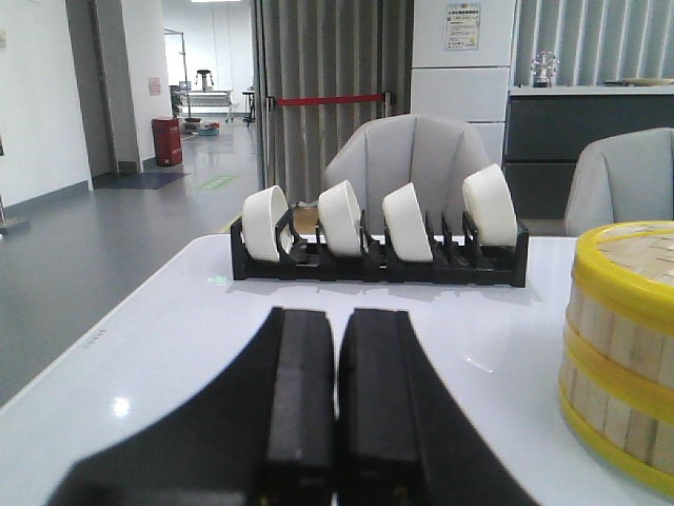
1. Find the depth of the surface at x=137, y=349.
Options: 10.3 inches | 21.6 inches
21.6 inches
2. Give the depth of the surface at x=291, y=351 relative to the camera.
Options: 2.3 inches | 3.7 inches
3.7 inches
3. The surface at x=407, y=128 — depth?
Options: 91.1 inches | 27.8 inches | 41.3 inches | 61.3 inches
61.3 inches
